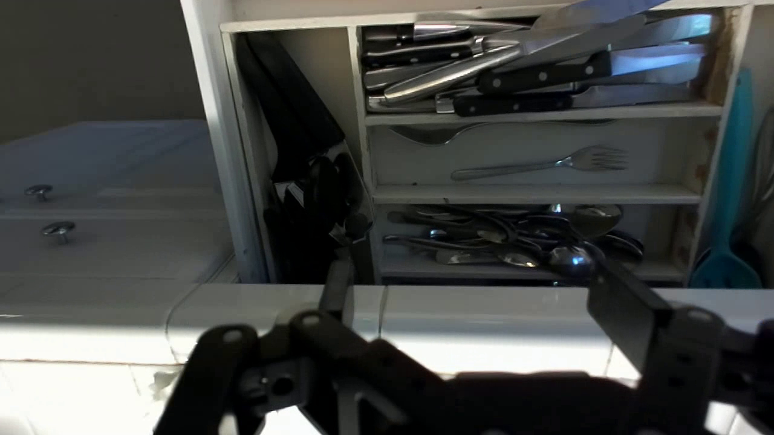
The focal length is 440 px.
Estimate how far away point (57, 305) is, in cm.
34.9
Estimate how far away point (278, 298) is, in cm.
34.5
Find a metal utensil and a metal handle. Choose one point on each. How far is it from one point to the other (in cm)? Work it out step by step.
Metal utensil: pixel (431, 82), depth ≈ 39.4 cm
Metal handle: pixel (57, 228), depth ≈ 47.7 cm
Difference in the image plane ≈ 41.5 cm
Depth difference = 47.7 - 39.4 = 8.3 cm
Straight-line distance = sqrt(difference in the image plane^2 + depth difference^2) = sqrt(41.5^2 + 8.3^2) = 42.3 cm
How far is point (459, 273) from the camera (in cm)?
44.8
